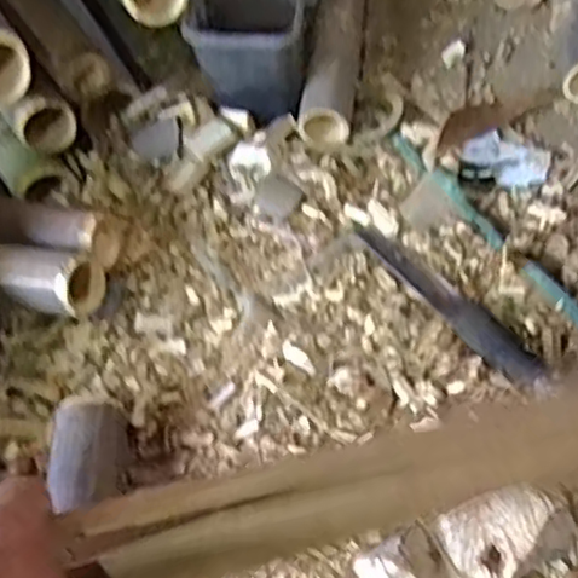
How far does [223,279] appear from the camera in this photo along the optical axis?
0.770 m

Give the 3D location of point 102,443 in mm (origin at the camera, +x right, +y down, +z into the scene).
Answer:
(-151, 127, 640)

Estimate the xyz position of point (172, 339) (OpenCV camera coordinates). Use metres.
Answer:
(-0.107, 0.049, 0.740)

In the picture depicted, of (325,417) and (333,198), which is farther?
(333,198)

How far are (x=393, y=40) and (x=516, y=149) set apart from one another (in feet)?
0.724

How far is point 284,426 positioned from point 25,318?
0.280 metres

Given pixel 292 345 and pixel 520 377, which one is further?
pixel 292 345

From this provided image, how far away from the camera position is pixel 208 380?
71.2cm

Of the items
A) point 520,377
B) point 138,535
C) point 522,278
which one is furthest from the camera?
point 522,278

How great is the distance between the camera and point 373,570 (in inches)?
21.32

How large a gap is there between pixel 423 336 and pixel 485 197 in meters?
0.177

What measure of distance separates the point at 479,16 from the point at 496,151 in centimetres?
19.9

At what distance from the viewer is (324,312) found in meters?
0.729

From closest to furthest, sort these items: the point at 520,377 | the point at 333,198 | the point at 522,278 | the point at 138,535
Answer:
the point at 138,535 < the point at 520,377 < the point at 522,278 < the point at 333,198

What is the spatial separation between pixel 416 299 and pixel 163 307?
0.786 ft

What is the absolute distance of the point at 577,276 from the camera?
2.326 feet

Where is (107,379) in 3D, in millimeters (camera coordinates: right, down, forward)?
(-164, 84, 723)

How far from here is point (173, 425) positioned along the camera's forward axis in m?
0.693

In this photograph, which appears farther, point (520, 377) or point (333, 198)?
point (333, 198)

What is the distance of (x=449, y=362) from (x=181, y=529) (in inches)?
14.62

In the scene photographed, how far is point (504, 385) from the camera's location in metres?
0.635

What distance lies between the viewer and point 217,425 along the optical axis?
0.684 metres

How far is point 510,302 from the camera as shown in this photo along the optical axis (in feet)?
2.294
